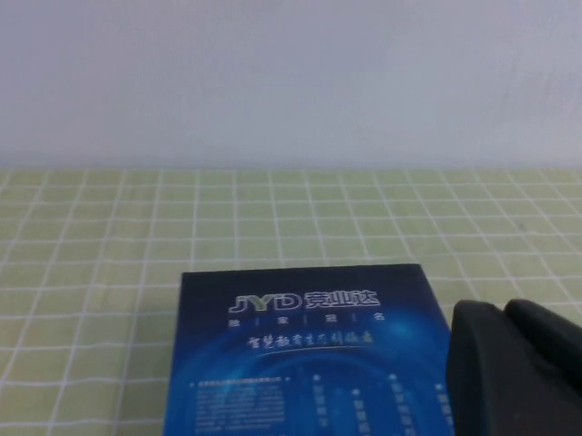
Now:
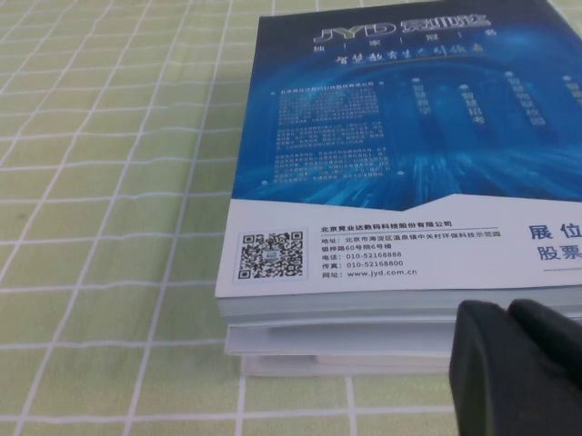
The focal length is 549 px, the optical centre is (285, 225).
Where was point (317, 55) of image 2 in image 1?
[233, 333]
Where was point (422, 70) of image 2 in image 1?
[322, 364]
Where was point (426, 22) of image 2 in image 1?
[327, 296]
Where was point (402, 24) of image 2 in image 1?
[306, 296]
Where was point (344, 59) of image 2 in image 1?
[256, 341]
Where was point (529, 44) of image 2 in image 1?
[409, 335]
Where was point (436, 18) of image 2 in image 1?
[335, 292]
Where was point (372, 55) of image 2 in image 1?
[280, 338]
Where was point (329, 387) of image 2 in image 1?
out of view
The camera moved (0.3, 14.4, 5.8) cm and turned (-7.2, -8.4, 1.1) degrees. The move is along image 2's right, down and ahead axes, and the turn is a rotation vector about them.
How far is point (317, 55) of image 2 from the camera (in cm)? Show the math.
Match in image 1: (233, 333)
Lens distortion: small
With the camera's turn undone = (233, 333) rotated by (7.2, 8.4, -1.1) degrees = (315, 263)
Disparity in y = 263 - 55 = 208 px
Pixels from centre = 263 - 225 = 38 px
Depth = (focal length * move down - pixels from centre * move ahead) / disparity = (549 * 14.4 - 38 * 5.8) / 208 = (7905.6 - 220.4) / 208 = 7685.2 / 208 = 36.9 cm
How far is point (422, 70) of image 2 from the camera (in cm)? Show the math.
Match in image 1: (322, 364)
Lens distortion: small
With the camera's turn undone = (322, 364) rotated by (7.2, 8.4, -1.1) degrees = (405, 293)
Disparity in y = 293 - 70 = 223 px
Pixels from centre = 293 - 225 = 68 px
Depth = (focal length * move down - pixels from centre * move ahead) / disparity = (549 * 14.4 - 68 * 5.8) / 223 = (7905.6 - 394.4) / 223 = 7511.2 / 223 = 33.7 cm
